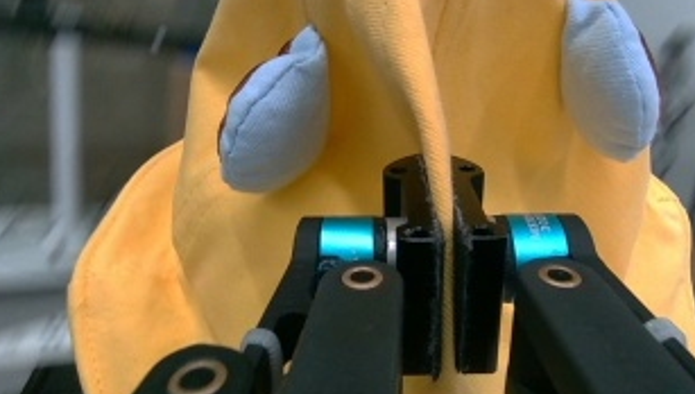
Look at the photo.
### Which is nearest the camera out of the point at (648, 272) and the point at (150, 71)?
Going with the point at (648, 272).

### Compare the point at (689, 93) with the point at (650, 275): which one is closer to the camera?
The point at (650, 275) sits closer.

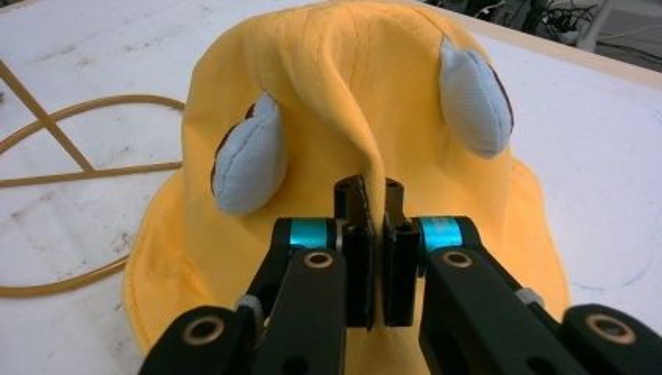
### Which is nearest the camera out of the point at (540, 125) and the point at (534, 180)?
Going with the point at (534, 180).

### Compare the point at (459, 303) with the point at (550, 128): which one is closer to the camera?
The point at (459, 303) sits closer.

